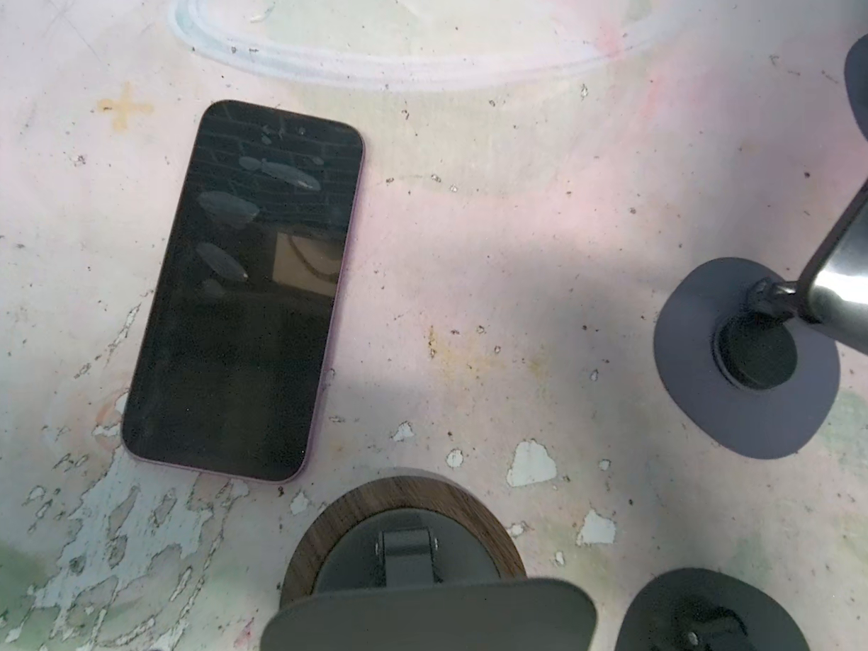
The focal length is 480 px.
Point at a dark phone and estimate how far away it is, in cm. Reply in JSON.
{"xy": [219, 411], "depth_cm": 18.6}
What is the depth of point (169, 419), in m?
0.18
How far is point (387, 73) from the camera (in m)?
0.23
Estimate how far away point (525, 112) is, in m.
0.23
